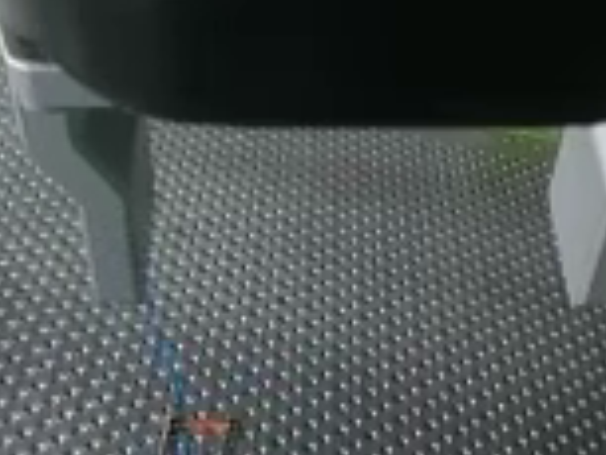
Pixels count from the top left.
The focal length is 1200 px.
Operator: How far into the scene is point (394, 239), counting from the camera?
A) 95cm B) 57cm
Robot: A
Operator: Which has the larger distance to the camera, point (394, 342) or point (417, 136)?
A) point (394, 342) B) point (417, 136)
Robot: B
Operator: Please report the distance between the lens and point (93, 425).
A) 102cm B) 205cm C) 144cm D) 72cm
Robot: D
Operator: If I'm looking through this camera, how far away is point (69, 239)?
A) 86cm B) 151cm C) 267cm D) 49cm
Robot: A
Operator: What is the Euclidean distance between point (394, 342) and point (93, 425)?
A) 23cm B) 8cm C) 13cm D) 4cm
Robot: A
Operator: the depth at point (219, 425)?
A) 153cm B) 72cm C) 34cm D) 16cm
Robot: B
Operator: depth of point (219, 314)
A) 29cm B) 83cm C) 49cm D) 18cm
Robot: B
